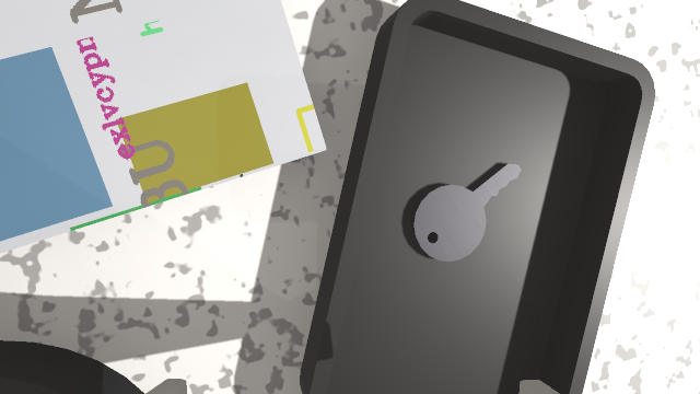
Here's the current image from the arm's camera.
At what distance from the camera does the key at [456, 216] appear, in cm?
I'd estimate 17.1 centimetres.
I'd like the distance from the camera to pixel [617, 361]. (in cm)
I'd say 19.9 centimetres.
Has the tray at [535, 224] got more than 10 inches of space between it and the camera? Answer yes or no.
No.
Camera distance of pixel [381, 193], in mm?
Looks like 168 millimetres.
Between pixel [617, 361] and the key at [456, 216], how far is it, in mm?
Roughly 99 millimetres.
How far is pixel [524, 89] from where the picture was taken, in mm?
176 millimetres or so.
